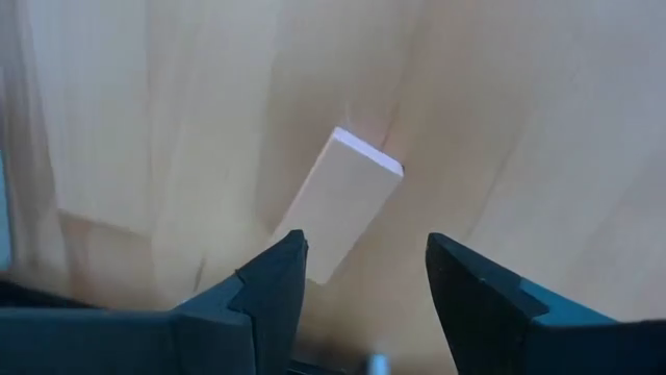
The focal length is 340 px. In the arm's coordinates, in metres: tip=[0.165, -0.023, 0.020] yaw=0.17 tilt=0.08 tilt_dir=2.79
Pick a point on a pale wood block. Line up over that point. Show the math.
Pale wood block: at (343, 204)
Where the gripper would land: (366, 216)
Offset right in the picture ≈ -0.009 m
Offset up in the picture ≈ 0.005 m
Picture right, in the arm's axes = (cos(yaw), sin(yaw)) = (cos(0.17), sin(0.17)) = (0.986, 0.169)
Picture up, in the arm's axes = (-sin(yaw), cos(yaw)) = (-0.169, 0.986)
Move = offset right × picture right + offset up × picture up = -0.009 × (0.986, 0.169) + 0.005 × (-0.169, 0.986) = (-0.010, 0.003) m
Goal = tip + move = (0.165, -0.023) + (-0.010, 0.003) = (0.155, -0.020) m
Distance to move = √((-0.010)² + 0.003²) = 0.010 m
Lined up already (within 0.02 m)? 0.010 < 0.02, so yes
